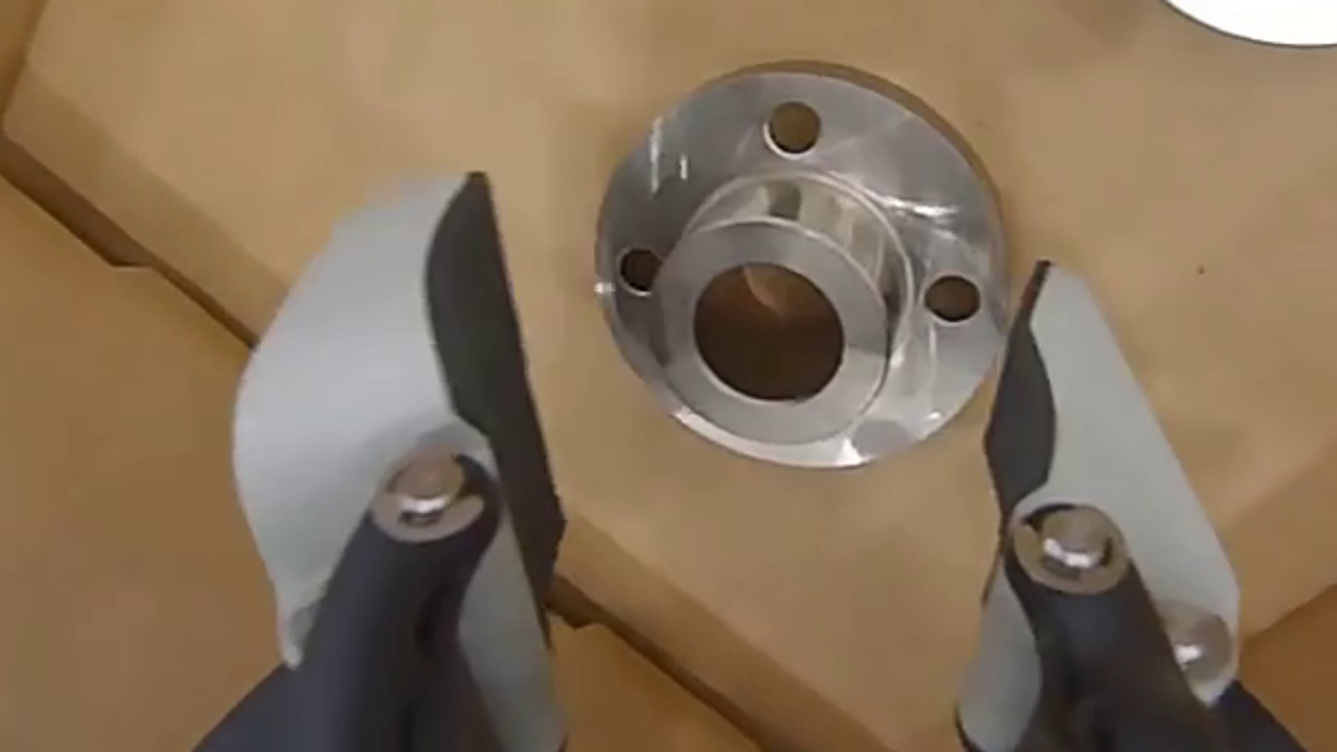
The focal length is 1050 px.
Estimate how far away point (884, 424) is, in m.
0.139
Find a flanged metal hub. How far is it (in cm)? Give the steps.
Position in the image: (803, 314)
Edge pixels: (597, 267), (1004, 267)
Apparent size = 1004 - 597 = 407 px
Actual size ≈ 5.2 cm
Distance from the camera = focal length * actual size / apparent size = 1050 * 5.2 / 407 = 13.4 cm
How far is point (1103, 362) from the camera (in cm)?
10.8
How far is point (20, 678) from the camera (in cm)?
13.2
